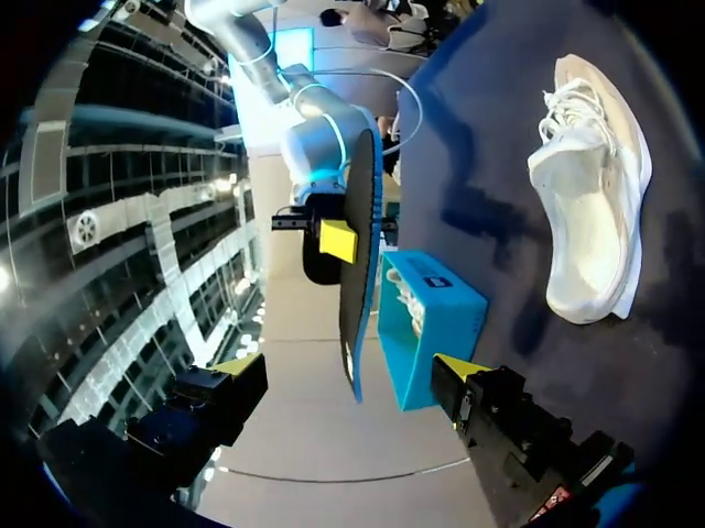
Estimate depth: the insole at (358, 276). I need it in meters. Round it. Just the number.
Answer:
0.15
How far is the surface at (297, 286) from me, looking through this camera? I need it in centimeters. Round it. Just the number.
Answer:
279
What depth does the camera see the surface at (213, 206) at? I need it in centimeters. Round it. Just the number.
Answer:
536
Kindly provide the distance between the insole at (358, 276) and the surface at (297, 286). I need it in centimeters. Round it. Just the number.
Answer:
272
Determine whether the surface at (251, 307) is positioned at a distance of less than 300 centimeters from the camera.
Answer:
no
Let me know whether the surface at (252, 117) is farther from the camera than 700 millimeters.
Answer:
yes
